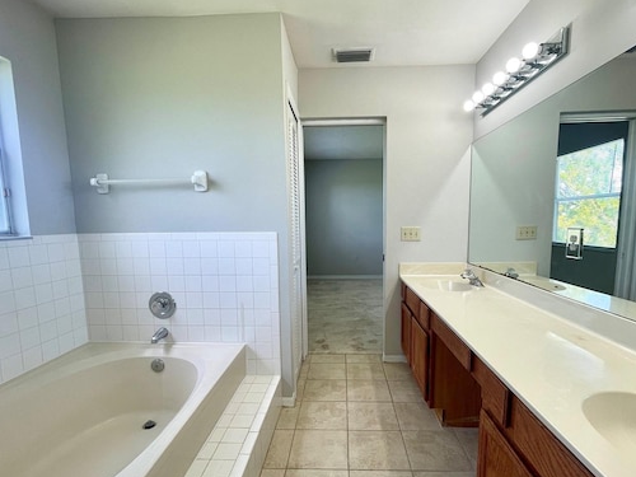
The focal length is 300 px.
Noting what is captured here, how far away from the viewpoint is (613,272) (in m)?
1.08

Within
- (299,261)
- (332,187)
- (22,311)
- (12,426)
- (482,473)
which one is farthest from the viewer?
(332,187)

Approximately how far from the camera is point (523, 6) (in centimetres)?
168

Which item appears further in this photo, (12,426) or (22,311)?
(22,311)

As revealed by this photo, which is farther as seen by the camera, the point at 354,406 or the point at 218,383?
the point at 354,406

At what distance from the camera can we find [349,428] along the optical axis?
1740 mm

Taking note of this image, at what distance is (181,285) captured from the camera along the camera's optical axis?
77.2 inches

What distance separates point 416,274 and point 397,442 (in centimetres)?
122

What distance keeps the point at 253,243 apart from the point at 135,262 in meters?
0.78

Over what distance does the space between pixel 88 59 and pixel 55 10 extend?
10.1 inches

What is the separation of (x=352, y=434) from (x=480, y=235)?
1637 mm

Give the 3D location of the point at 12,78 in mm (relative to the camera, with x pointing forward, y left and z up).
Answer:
(1684, 1554, 806)

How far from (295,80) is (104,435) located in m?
2.57

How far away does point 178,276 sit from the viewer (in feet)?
6.43

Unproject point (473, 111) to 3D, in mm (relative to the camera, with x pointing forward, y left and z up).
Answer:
(2286, -1203, 963)

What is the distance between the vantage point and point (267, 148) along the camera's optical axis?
6.13 feet

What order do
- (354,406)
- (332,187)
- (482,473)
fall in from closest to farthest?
1. (482,473)
2. (354,406)
3. (332,187)

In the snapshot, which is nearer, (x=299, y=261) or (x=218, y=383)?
(x=218, y=383)

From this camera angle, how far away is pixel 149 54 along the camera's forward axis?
192 centimetres

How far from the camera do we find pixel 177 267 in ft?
6.43

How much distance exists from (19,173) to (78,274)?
2.07 ft

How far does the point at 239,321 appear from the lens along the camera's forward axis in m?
1.93

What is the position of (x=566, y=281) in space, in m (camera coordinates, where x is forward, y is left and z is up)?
(1.31, -1.17, -0.21)
